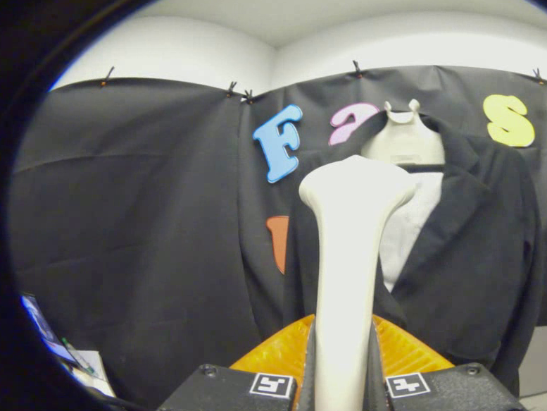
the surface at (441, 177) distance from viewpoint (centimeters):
24.1
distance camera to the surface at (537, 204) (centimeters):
15.1
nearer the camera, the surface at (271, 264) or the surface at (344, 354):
surface at (344, 354)
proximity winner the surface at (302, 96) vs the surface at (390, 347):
surface at (390, 347)
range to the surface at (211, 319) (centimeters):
83.0
